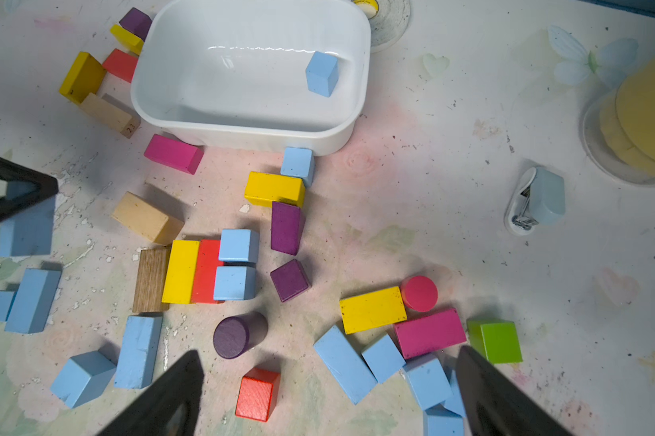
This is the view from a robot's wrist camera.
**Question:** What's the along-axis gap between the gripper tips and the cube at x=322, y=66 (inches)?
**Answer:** 11

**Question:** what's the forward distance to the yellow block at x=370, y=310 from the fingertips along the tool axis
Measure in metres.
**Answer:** 0.13

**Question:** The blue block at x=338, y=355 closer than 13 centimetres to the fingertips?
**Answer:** no

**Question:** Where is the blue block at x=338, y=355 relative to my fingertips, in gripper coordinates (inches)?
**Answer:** right 1; down 5; forward 4

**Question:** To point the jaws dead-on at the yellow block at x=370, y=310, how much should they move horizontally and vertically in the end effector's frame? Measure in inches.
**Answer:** right 2; down 4

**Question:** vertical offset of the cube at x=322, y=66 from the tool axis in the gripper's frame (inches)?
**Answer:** up 3

